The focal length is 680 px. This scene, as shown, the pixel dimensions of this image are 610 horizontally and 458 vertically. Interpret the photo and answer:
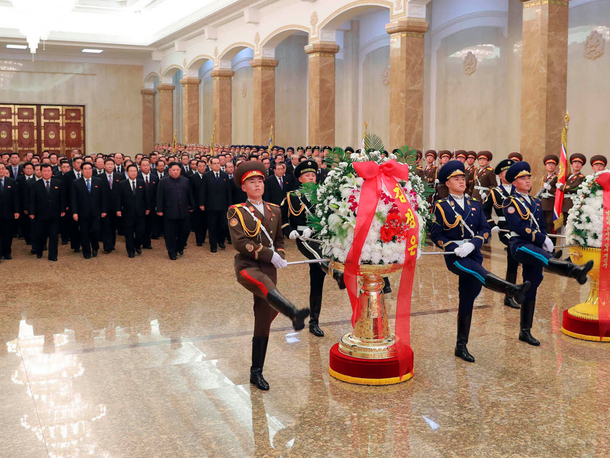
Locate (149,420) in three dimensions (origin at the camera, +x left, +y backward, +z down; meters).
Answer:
(1.04, -4.59, 1.28)

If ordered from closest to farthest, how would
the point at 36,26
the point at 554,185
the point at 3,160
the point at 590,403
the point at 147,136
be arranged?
the point at 590,403, the point at 554,185, the point at 3,160, the point at 36,26, the point at 147,136

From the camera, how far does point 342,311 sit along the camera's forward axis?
7.55m

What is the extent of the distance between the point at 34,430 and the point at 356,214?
264cm

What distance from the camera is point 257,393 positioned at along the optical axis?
5094 mm

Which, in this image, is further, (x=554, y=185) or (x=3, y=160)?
(x=3, y=160)

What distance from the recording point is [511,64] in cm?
1766

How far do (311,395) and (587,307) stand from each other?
3027mm

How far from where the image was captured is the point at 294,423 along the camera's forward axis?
4.53 metres

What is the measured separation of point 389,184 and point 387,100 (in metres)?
17.7

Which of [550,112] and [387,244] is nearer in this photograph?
[387,244]

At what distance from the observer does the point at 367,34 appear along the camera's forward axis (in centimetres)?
2318

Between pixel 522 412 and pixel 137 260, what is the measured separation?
7745mm

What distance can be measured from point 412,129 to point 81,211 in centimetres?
770

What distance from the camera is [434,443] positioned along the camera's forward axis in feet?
13.7

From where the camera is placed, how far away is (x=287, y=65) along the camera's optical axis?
27044 mm

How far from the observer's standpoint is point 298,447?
164 inches

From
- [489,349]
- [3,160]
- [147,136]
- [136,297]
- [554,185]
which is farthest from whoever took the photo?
[147,136]

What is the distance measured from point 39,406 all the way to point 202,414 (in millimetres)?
1180

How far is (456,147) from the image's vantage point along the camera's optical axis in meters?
20.1

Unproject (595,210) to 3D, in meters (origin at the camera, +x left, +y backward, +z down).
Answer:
(-2.73, -6.29, -0.17)

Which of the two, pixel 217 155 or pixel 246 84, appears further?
pixel 246 84

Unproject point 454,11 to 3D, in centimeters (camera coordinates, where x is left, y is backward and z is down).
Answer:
(-426, -1920, -618)
